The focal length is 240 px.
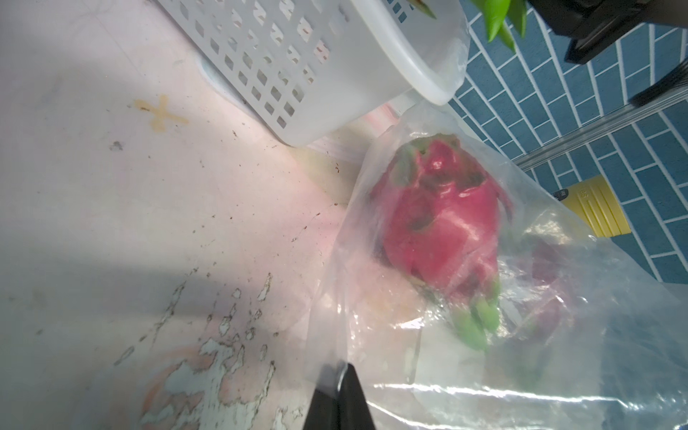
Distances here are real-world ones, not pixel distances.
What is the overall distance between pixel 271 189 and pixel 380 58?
0.095 meters

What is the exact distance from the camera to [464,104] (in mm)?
563

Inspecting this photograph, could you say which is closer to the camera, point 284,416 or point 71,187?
point 71,187

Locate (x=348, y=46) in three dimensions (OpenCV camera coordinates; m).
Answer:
(0.005, -0.081, 0.112)

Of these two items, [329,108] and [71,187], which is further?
[329,108]

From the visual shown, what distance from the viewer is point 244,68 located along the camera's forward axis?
0.146 metres

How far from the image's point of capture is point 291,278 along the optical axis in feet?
0.497

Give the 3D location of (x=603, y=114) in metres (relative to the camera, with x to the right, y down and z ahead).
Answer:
(0.653, -0.267, 0.588)

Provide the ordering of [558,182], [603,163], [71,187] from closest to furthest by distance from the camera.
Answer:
[71,187] < [603,163] < [558,182]

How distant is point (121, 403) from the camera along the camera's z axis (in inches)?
3.58

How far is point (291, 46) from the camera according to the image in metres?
0.130

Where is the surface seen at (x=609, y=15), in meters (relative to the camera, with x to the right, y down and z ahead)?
(0.138, -0.102, 0.122)

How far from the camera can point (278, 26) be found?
0.121 meters

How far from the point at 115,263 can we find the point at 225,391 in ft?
0.235

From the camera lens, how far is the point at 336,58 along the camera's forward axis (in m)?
0.119

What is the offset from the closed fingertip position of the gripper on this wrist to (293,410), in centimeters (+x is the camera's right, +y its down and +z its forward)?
(-2.3, 3.9, 3.3)

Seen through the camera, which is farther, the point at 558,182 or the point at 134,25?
the point at 558,182

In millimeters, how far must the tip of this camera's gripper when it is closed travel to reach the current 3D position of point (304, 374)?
53

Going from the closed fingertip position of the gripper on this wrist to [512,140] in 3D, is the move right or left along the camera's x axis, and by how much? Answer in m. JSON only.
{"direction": "right", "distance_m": 0.486}

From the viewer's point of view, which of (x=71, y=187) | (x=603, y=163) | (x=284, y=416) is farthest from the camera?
(x=603, y=163)

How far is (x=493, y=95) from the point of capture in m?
0.543

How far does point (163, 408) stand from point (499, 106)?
74.0 centimetres

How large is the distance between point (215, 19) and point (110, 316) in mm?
149

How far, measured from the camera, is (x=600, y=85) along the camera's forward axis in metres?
0.520

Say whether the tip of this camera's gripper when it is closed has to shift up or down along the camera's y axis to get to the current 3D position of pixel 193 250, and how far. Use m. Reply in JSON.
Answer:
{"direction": "up", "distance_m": 0.041}

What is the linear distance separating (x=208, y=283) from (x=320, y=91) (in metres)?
0.114
